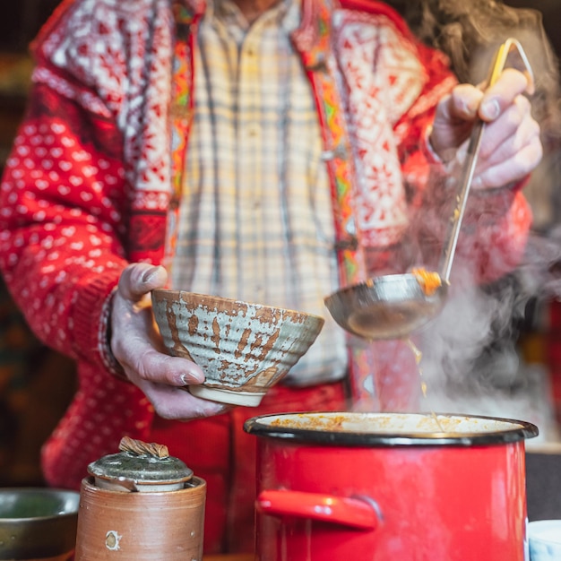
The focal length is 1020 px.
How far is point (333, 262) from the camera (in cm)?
122.7
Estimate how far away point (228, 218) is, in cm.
119.5
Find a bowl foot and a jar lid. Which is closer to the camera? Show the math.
Bowl foot: at (227, 395), depth ≈ 81.1 cm
Jar lid: at (141, 468), depth ≈ 72.5 cm
Compare the depths: 72.5 < 81.1
Answer: jar lid
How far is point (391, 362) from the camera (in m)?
1.248
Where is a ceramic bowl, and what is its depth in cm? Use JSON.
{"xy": [233, 342], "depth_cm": 77.4}
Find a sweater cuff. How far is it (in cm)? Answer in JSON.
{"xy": [95, 320], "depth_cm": 93.5}
